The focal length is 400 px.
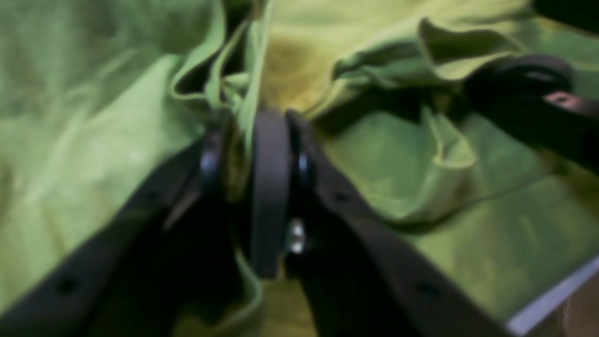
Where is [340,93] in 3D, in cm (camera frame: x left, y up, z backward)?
(-1.5, 2.9, -15.6)

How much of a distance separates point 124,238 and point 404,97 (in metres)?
0.133

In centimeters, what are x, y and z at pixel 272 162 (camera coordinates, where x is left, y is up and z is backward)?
(0.7, 0.2, -10.2)

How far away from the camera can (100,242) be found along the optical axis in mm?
68

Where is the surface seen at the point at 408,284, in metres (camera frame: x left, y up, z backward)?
(-0.017, -0.018, -0.065)

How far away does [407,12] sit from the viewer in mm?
204

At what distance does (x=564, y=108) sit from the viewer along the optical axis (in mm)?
174

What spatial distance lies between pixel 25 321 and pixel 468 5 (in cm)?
23.1

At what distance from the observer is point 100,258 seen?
6.5 cm

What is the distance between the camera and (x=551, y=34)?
23.2cm

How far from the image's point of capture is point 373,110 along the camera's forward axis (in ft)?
0.553

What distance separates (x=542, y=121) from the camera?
0.601ft

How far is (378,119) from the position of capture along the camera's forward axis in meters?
0.168

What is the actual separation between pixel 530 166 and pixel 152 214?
7.21 inches

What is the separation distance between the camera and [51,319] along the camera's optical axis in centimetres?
5.2
